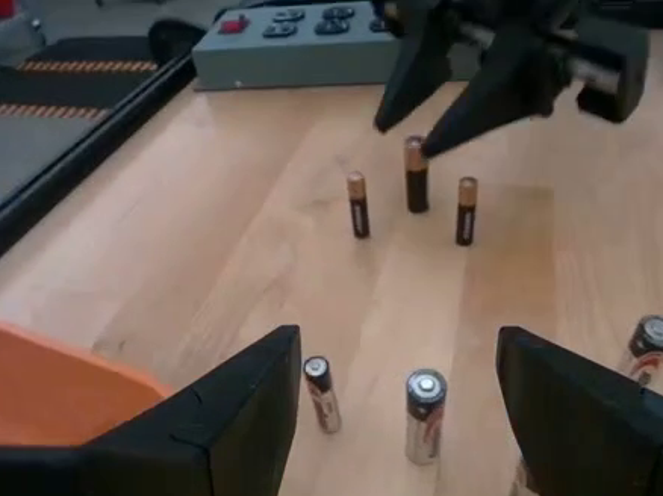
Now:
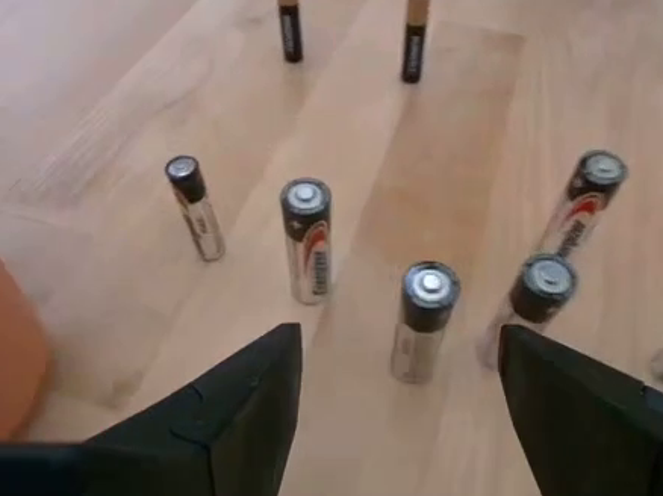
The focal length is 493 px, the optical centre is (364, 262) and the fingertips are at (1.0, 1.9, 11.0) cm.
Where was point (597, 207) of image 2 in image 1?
[659, 362]
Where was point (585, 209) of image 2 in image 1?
[649, 363]
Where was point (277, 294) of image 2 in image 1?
[394, 457]
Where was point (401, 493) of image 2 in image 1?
out of view
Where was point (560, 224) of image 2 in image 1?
[629, 374]
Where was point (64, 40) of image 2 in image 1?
[168, 240]
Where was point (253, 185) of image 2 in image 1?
[353, 355]
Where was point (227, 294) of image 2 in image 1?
[352, 462]
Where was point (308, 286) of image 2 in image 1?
[425, 452]
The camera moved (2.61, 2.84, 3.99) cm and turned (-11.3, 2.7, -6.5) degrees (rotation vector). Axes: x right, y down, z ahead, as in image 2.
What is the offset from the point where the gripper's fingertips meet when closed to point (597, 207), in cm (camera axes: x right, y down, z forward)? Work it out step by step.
In image 1: (659, 362)
Lens distortion: small
Without the rotation = (659, 362) rotated by (11.3, -2.7, 6.5) degrees = (614, 292)
Disparity in y = 292 - 207 = 85 px
Pixels from centre = 292 - 262 = 30 px
Depth = (focal length * move down - pixels from centre * move ahead) / disparity = (493 * 2.84 - 30 * 3.99) / 85 = (1400.12 - 119.7) / 85 = 1280.42 / 85 = 15.1 cm
Right of the camera = (x - centre x) * depth / focal length = (597 - 364) * 15.1 / 493 = 7.1 cm
Down from the camera = (y - centre y) * depth / focal length = (207 - 262) * 15.1 / 493 = -1.7 cm
Offset = (right, down, depth) - fingertips = (7.1, -1.7, 15.1) - (1.0, 1.9, 11.0) = (6.1, -3.6, 4.1) cm
Between the fingers? no
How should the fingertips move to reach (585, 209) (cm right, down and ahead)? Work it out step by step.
In image 1: (649, 363)
Lens distortion: small
Without the rotation = (649, 363) rotated by (11.3, -2.7, 6.5) degrees = (605, 292)
Disparity in y = 292 - 209 = 83 px
Pixels from centre = 292 - 262 = 30 px
Depth = (focal length * move down - pixels from centre * move ahead) / disparity = (493 * 2.84 - 30 * 3.99) / 83 = (1400.12 - 119.7) / 83 = 1280.42 / 83 = 15.4 cm
Right of the camera = (x - centre x) * depth / focal length = (585 - 364) * 15.4 / 493 = 6.9 cm
Down from the camera = (y - centre y) * depth / focal length = (209 - 262) * 15.4 / 493 = -1.7 cm
Offset = (right, down, depth) - fingertips = (6.9, -1.7, 15.4) - (1.0, 1.9, 11.0) = (5.9, -3.6, 4.4) cm
Between the fingers? no
